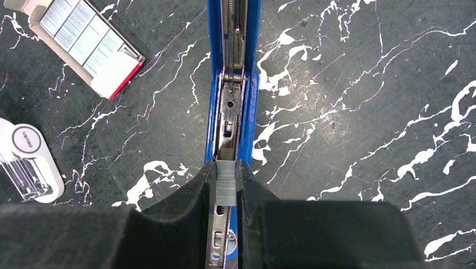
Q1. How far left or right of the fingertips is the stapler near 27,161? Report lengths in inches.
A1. left: 6.0 in

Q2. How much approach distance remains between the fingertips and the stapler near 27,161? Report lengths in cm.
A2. 2.3 cm

